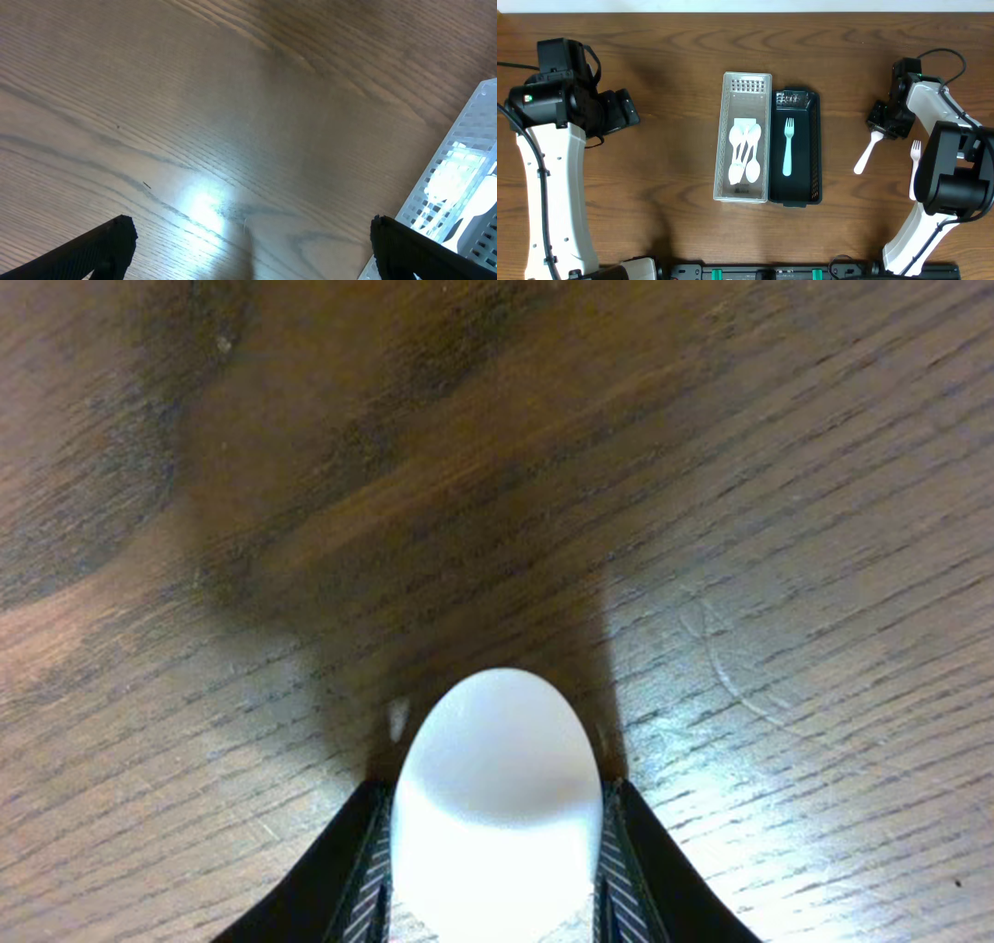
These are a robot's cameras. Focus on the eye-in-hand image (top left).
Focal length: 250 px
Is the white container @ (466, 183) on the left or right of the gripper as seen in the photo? Right
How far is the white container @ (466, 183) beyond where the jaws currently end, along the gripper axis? About 19.3cm
